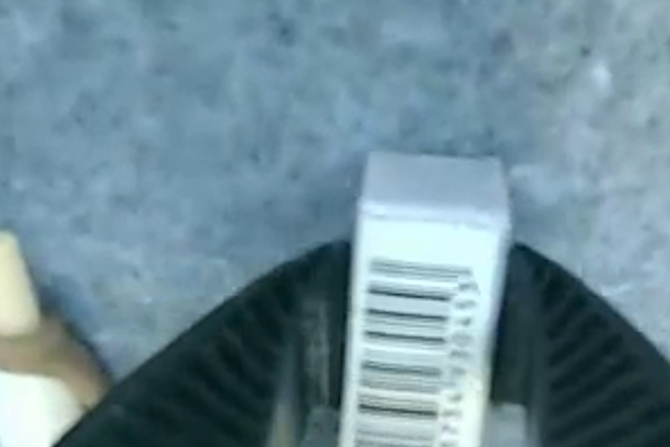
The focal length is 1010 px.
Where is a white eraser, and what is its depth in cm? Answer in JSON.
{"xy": [427, 353], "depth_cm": 10.9}
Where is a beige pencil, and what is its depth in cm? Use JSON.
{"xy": [19, 371], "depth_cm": 12.0}
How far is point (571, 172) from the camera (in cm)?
11.9
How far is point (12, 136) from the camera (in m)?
0.119
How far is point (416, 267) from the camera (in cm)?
10.5
